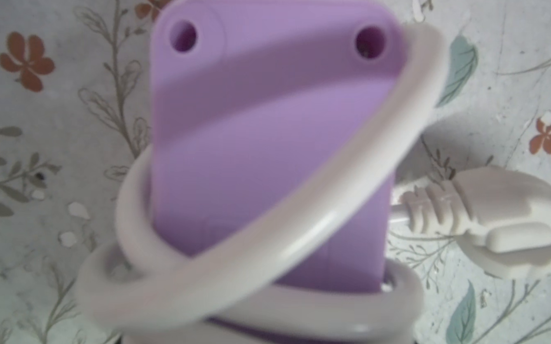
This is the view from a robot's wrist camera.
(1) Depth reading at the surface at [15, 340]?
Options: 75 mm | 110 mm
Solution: 110 mm
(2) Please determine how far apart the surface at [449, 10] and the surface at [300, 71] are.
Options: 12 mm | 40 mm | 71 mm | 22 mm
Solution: 71 mm
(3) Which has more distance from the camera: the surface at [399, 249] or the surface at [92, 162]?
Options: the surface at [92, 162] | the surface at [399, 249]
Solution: the surface at [399, 249]
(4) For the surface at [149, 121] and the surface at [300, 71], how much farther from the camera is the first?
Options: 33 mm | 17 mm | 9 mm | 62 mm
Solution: 33 mm
